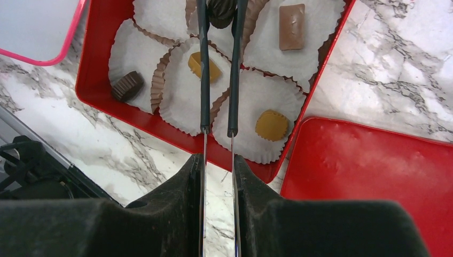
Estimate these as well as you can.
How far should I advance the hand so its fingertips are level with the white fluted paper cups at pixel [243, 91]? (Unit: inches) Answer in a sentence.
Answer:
The gripper's remaining advance to be level with the white fluted paper cups at pixel [243, 91] is 3.7 in.
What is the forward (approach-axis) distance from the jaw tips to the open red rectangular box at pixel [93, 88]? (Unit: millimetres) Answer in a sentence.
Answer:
The open red rectangular box at pixel [93, 88] lies ahead of the gripper tips, along the gripper axis, by 97 mm.
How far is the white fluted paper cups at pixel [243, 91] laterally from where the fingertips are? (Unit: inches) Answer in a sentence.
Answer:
The lateral offset of the white fluted paper cups at pixel [243, 91] from the gripper fingertips is 0.8 in to the right.
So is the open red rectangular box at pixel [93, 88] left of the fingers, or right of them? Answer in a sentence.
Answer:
To center on the open red rectangular box at pixel [93, 88], the arm must translate left.
